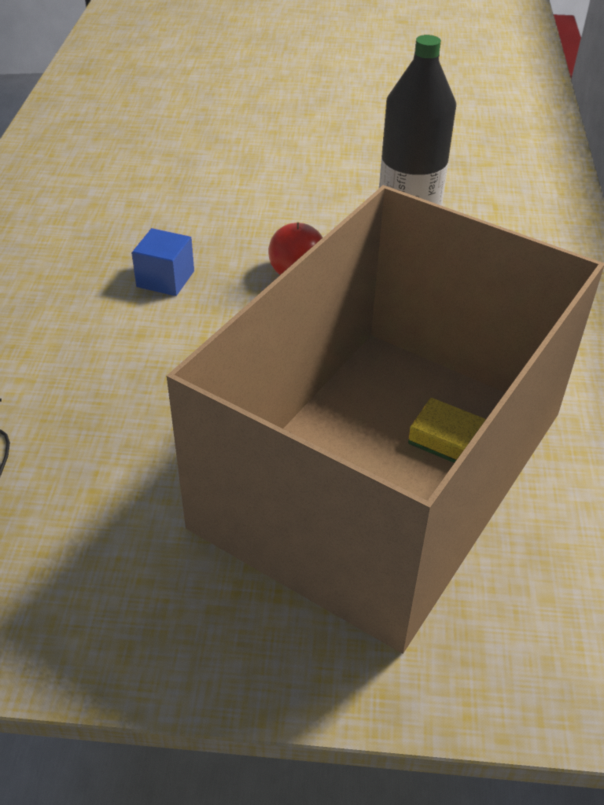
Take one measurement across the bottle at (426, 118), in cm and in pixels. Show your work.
Actual span ≈ 8.5 cm
Opposite edges: (385, 113), (453, 122)
Apparent span = √((453 − 385)² + (122 − 113)²) = 69 px
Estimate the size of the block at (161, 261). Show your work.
Actual span ≈ 9.2 cm
Opposite edges: (131, 255), (194, 268)
Apparent span = √((194 − 131)² + (268 − 255)²) = 64 px
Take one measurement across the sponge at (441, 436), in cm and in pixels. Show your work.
Actual span ≈ 6.0 cm
Opposite edges: (434, 455), (454, 407)
Apparent span = √((454 − 434)² + (455 − 407)²) = 52 px
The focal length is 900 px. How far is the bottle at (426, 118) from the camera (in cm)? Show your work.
Distance = focal length × actual span ÷ apparent span = 900 × 8.5 ÷ 69 = 110.9 cm
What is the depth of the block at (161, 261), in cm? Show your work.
Distance = focal length × actual span ÷ apparent span = 900 × 9.2 ÷ 64 = 129.4 cm
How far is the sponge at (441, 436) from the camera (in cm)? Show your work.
Distance = focal length × actual span ÷ apparent span = 900 × 6.0 ÷ 52 = 103.8 cm
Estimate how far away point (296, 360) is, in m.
0.997
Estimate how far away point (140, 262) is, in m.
1.196
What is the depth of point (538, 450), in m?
1.028
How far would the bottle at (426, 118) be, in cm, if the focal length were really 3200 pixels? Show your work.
Distance = focal length × actual span ÷ apparent span = 3200 × 8.5 ÷ 69 = 394.2 cm
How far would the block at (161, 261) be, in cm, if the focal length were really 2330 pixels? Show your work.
Distance = focal length × actual span ÷ apparent span = 2330 × 9.2 ÷ 64 = 334.9 cm
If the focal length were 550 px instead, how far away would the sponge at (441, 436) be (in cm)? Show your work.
Distance = focal length × actual span ÷ apparent span = 550 × 6.0 ÷ 52 = 63.5 cm
